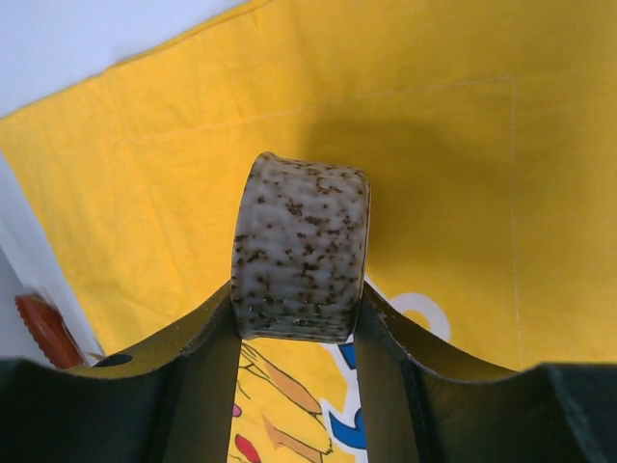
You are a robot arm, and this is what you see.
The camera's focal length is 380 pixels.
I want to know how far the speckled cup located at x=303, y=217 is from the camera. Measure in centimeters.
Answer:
~11.8 centimeters
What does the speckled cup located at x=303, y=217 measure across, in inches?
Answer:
~1.6 inches
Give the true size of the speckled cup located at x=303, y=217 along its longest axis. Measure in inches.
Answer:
~2.4 inches
